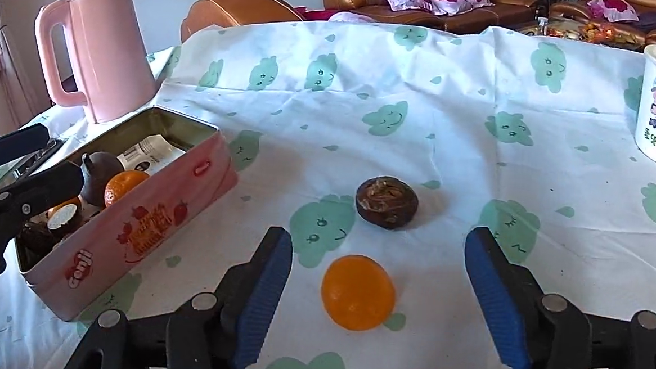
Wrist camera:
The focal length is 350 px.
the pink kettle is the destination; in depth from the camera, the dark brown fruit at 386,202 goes farther
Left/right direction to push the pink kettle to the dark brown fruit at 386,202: right.
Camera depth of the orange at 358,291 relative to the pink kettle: closer.
